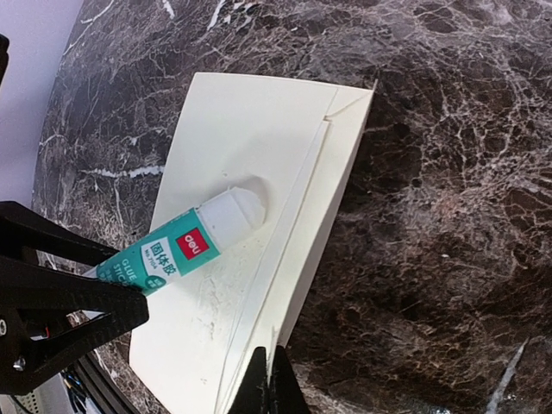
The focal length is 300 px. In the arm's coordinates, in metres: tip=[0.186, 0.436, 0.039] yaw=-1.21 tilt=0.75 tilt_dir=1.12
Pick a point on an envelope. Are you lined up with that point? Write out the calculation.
Envelope: pixel (280, 138)
Spot straight below the gripper: (306, 333)
Error right in the picture ≈ -0.011 m
Error up in the picture ≈ 0.084 m
Picture right, in the arm's axes = (cos(yaw), sin(yaw)) = (cos(-1.21), sin(-1.21)) = (0.353, -0.936)
Picture up, in the arm's axes = (-sin(yaw), cos(yaw)) = (0.936, 0.353)
Move = error right · picture right + error up · picture up = -0.011 · (0.353, -0.936) + 0.084 · (0.936, 0.353) = (0.075, 0.040) m
Target = tip + move = (0.186, 0.436) + (0.075, 0.040) = (0.261, 0.476) m
Distance to move = √(0.075² + 0.040²) = 0.085 m
Lined up (within 0.02 m)? 0.085 ≥ 0.02, so no
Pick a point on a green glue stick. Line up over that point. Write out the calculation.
Green glue stick: pixel (194, 237)
Spot straight below the gripper: (306, 333)
Error right in the picture ≈ -0.033 m
Error up in the picture ≈ 0.041 m
Picture right, in the arm's axes = (cos(yaw), sin(yaw)) = (cos(-1.21), sin(-1.21)) = (0.353, -0.936)
Picture up, in the arm's axes = (-sin(yaw), cos(yaw)) = (0.936, 0.353)
Move = error right · picture right + error up · picture up = -0.033 · (0.353, -0.936) + 0.041 · (0.936, 0.353) = (0.027, 0.045) m
Target = tip + move = (0.186, 0.436) + (0.027, 0.045) = (0.213, 0.481) m
Distance to move = √(0.027² + 0.045²) = 0.052 m
Lined up to begin with (within 0.02 m)? 0.052 ≥ 0.02, so no
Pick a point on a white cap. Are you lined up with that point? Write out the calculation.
White cap: pixel (230, 216)
Spot straight below the gripper: (306, 333)
Error right in the picture ≈ -0.024 m
Error up in the picture ≈ 0.051 m
Picture right, in the arm's axes = (cos(yaw), sin(yaw)) = (cos(-1.21), sin(-1.21)) = (0.353, -0.936)
Picture up, in the arm's axes = (-sin(yaw), cos(yaw)) = (0.936, 0.353)
Move = error right · picture right + error up · picture up = -0.024 · (0.353, -0.936) + 0.051 · (0.936, 0.353) = (0.039, 0.040) m
Target = tip + move = (0.186, 0.436) + (0.039, 0.040) = (0.225, 0.476) m
Distance to move = √(0.039² + 0.040²) = 0.056 m
Lined up (within 0.02 m)? 0.056 ≥ 0.02, so no
